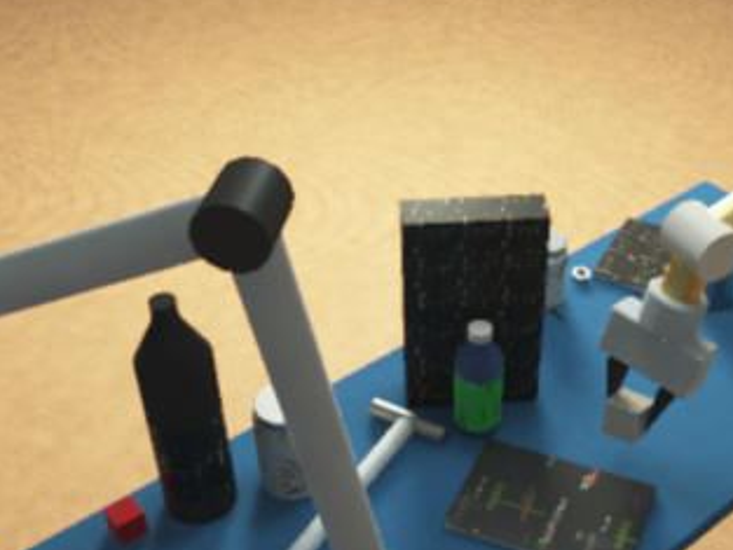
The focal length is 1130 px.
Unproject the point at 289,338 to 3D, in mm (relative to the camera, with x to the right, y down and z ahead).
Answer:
(-57, 48, 849)

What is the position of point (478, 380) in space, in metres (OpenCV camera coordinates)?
(0.141, 0.132, 1.404)

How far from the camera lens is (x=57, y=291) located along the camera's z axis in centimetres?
84.8

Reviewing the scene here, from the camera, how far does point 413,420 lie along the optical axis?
146.7 cm

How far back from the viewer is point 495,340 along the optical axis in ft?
4.768

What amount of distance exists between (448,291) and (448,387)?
16.2cm

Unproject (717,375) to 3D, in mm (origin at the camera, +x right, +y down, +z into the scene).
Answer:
(495, 141, 1546)

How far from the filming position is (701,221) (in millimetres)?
1216

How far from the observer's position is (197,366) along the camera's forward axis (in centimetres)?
124.5

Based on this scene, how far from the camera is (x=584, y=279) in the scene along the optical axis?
1.721m

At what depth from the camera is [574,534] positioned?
1313 mm

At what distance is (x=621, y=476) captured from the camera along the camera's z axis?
4.541 feet

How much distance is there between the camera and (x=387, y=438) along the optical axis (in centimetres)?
144.1
